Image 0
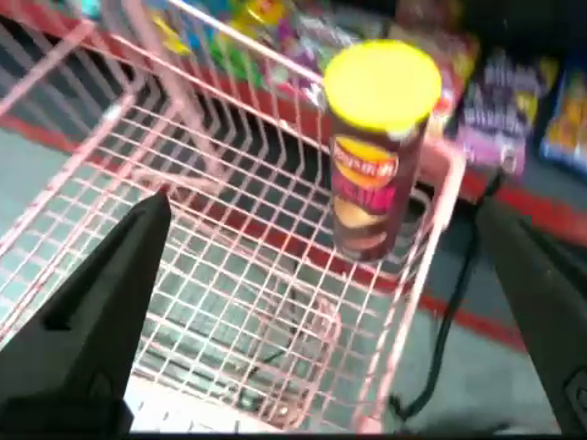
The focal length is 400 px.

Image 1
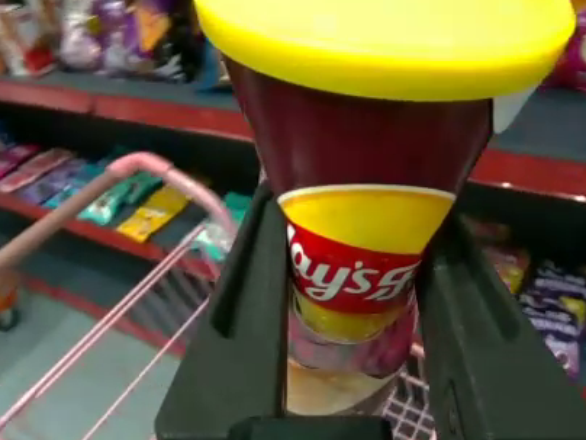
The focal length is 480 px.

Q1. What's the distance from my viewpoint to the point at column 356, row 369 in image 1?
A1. 11.7cm

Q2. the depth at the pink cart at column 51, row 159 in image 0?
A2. 108.8cm

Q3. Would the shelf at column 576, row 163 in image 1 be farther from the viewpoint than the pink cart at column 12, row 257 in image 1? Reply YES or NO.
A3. NO

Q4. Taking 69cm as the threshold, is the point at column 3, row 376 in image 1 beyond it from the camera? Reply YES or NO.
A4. YES

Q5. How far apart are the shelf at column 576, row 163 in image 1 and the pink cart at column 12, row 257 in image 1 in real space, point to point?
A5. 70.5cm

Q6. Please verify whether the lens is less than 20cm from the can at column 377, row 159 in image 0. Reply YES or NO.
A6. NO

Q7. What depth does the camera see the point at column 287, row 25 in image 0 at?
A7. 66.3cm

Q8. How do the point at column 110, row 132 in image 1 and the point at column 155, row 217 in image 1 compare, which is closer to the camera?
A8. the point at column 155, row 217 in image 1

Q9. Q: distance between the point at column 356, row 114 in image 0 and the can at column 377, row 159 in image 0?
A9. 3.8cm

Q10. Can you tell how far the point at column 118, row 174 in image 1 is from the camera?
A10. 75.0cm

